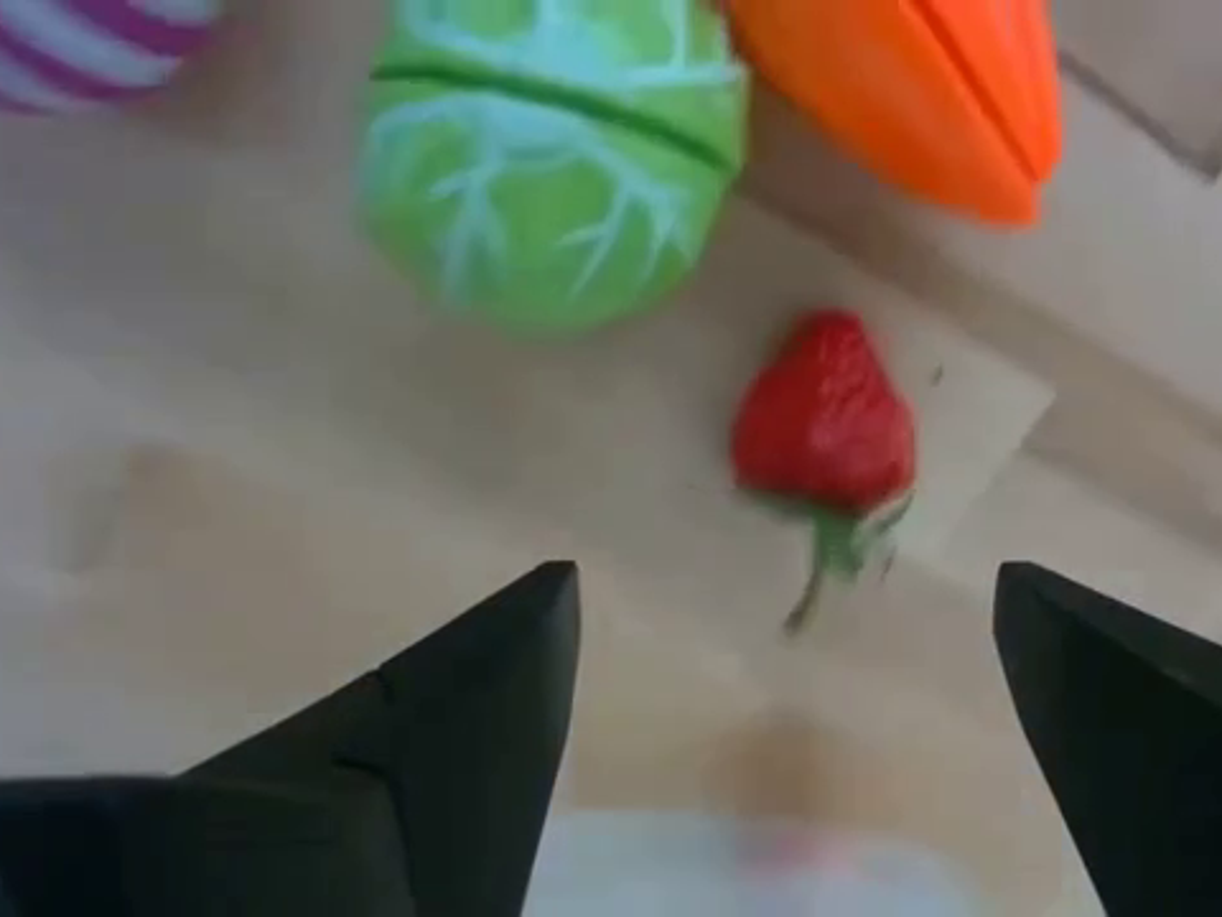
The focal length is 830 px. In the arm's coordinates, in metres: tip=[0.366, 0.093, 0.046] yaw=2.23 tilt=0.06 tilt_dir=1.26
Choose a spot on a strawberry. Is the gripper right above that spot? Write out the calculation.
Strawberry: pixel (823, 424)
Going straight down, the gripper lands at: (786, 475)
Error right in the picture ≈ 0.006 m
Error up in the picture ≈ 0.011 m
Picture right, in the arm's axes = (cos(yaw), sin(yaw)) = (cos(2.23), sin(2.23)) = (-0.612, 0.790)
Picture up, in the arm's axes = (-sin(yaw), cos(yaw)) = (-0.790, -0.612)
Move = error right × picture right + error up × picture up = 0.006 × (-0.612, 0.790) + 0.011 × (-0.790, -0.612) = (-0.012, -0.002) m
New position = tip + move = (0.366, 0.093) + (-0.012, -0.002) = (0.354, 0.091) m
Distance to move = √((-0.012)² + (-0.002)²) = 0.012 m
Lined up (within 0.02 m)? 0.012 < 0.02, so yes
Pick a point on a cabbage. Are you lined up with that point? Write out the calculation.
Cabbage: pixel (553, 149)
Going straight down, the gripper lands at: (786, 475)
Error right in the picture ≈ -0.031 m
Error up in the picture ≈ 0.056 m
Picture right, in the arm's axes = (cos(yaw), sin(yaw)) = (cos(2.23), sin(2.23)) = (-0.612, 0.790)
Picture up, in the arm's axes = (-sin(yaw), cos(yaw)) = (-0.790, -0.612)
Move = error right × picture right + error up × picture up = -0.031 × (-0.612, 0.790) + 0.056 × (-0.790, -0.612) = (-0.025, -0.059) m
New position = tip + move = (0.366, 0.093) + (-0.025, -0.059) = (0.341, 0.034) m
Distance to move = √((-0.025)² + (-0.059)²) = 0.064 m
Lined up (within 0.02 m)? 0.064 ≥ 0.02, so no
